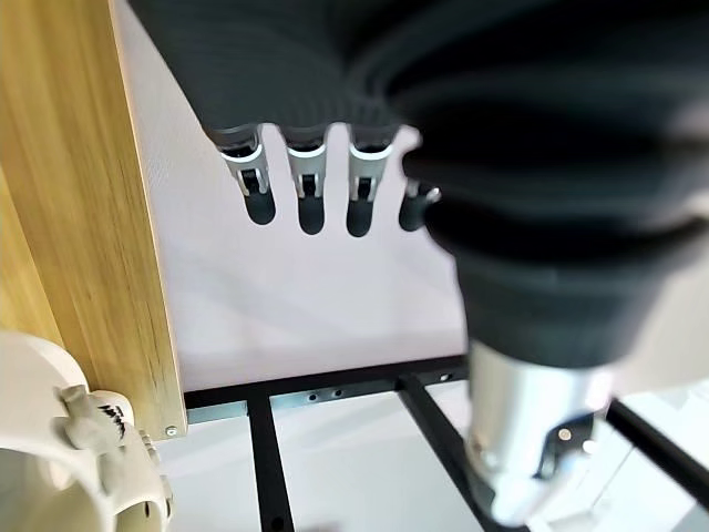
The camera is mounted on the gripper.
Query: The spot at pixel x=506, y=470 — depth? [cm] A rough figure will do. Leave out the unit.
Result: 9
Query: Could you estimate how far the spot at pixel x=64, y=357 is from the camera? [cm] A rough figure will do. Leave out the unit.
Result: 15
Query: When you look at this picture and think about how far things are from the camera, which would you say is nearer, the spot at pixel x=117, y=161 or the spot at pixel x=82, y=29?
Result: spot at pixel x=82, y=29
